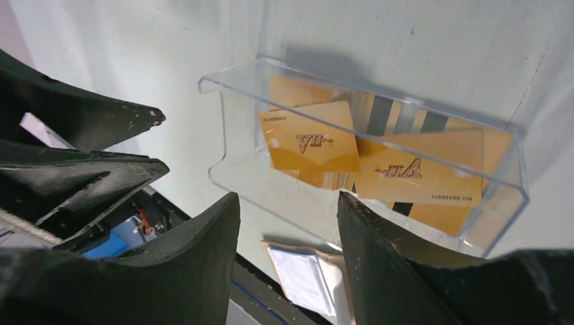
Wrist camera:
If you want to line up with the card at x=309, y=145, is it a left or a right move? -> right
How far forward, along the gripper's axis, is the card at x=309, y=145 from the tips of the jaws, in mm? A rough figure will do. -> 76
